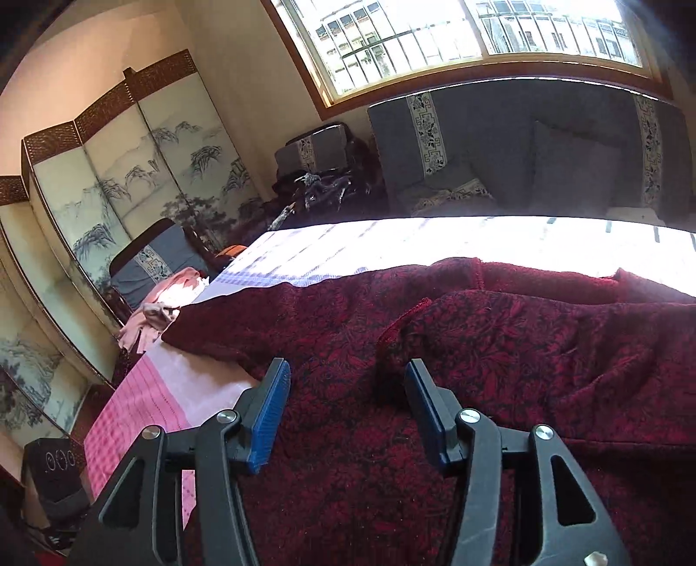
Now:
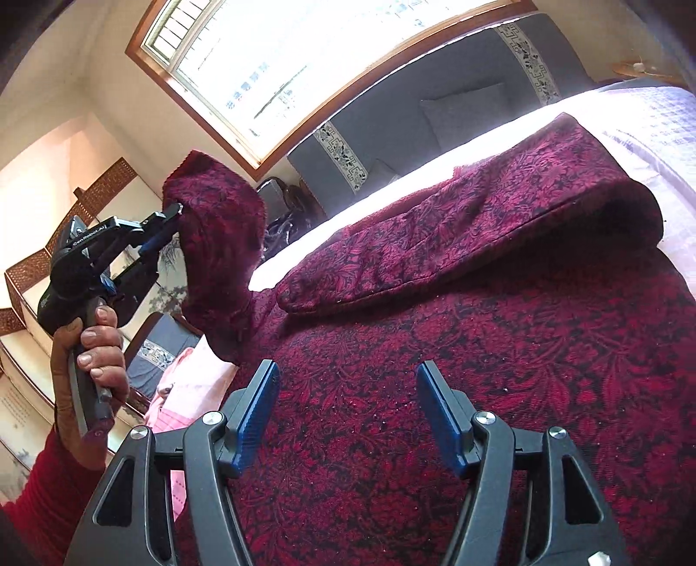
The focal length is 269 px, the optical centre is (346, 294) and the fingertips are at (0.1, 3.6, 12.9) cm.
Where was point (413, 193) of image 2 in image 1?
[574, 276]
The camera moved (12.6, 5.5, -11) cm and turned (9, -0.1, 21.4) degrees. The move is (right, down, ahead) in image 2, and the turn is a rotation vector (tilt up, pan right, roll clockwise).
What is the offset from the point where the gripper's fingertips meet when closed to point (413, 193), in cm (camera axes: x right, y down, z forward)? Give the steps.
Same point in image 1: (574, 276)
Lens distortion: too large to triangulate
Estimated depth ~ 30.5 cm
Right of the camera ~ 8.1 cm
Down from the camera ~ -12.3 cm
Offset = (right, down, depth) - fingertips = (8.1, -12.3, 30.5) - (0.1, 3.6, 12.9) = (8.0, -15.9, 17.6) cm
Between the fingers? no
